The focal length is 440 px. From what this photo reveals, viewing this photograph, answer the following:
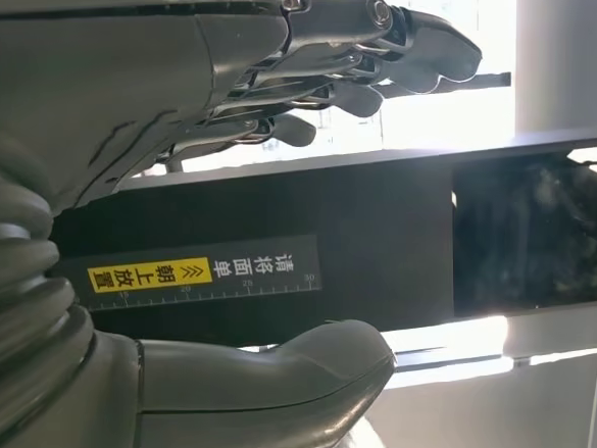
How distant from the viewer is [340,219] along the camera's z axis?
0.971ft

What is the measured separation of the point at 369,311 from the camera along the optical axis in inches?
12.66

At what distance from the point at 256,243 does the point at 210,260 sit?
35 mm

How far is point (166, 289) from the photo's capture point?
328mm

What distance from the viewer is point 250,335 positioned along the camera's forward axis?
0.339m

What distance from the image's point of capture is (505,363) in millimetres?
1425

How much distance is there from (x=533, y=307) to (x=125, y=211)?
293mm

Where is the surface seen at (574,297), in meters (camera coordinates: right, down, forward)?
(0.198, 0.053, 0.296)

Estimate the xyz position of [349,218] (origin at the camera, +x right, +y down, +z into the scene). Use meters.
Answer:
(0.035, -0.003, 0.295)

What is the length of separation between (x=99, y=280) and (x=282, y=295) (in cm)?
12.9

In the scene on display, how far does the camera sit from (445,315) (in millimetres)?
316

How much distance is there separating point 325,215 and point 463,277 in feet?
0.355

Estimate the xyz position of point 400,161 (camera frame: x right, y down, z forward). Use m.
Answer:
(0.066, -0.040, 0.277)

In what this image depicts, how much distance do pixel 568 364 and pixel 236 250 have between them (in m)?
1.523

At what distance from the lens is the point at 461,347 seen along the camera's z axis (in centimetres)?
147.3

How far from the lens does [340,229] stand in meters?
0.299

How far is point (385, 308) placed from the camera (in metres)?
0.320

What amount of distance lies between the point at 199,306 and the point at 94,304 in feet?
0.246
